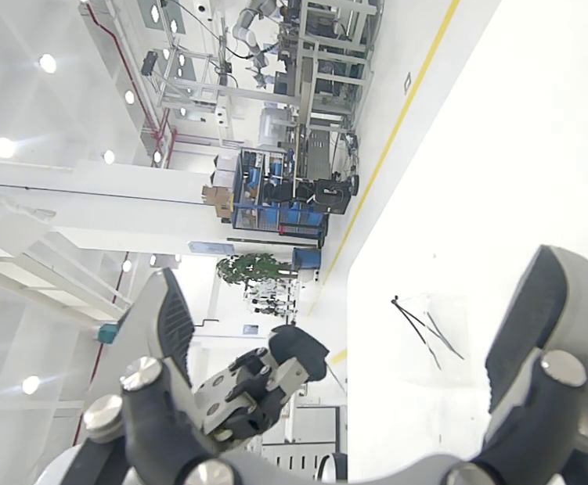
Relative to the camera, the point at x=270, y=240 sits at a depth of 5.78 meters.
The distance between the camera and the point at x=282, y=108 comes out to 4.66 meters.
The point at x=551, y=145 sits 0.23 meters from the camera.
